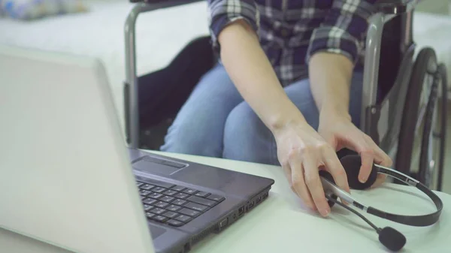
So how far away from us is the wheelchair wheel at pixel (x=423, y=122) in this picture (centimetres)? About 201.9 cm from the camera.
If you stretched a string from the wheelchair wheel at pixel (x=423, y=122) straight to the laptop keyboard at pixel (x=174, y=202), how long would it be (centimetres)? Somewhere around 87.8 cm.
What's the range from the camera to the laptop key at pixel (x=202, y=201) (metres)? The laptop key at pixel (x=202, y=201) sits about 1.334 m away.
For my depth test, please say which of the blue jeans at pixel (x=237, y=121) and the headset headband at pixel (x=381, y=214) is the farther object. I think the blue jeans.
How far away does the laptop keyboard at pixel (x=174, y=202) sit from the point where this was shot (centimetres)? Depth: 133.1 cm.
